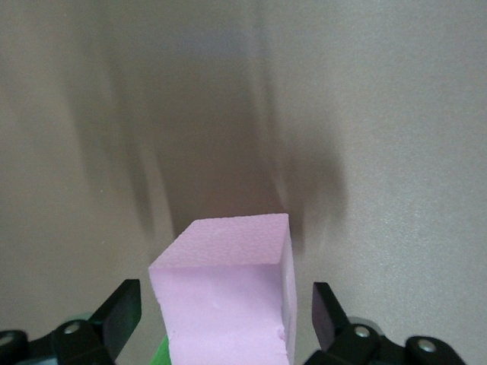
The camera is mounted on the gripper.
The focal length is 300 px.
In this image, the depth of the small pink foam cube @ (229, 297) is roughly 0.121 m.
